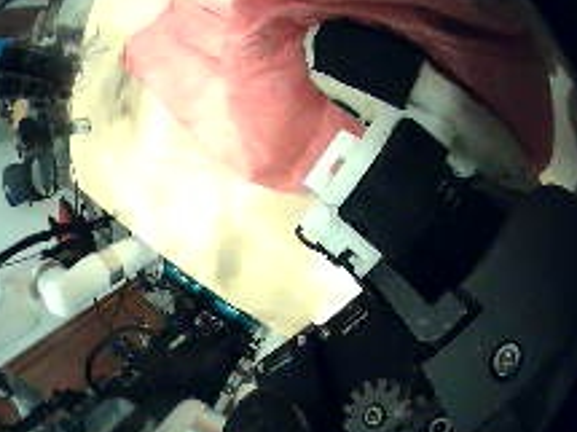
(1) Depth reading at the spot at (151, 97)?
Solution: 11.5 inches
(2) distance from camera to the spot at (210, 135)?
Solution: 11.5 inches
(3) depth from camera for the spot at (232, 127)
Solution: 11.1 inches
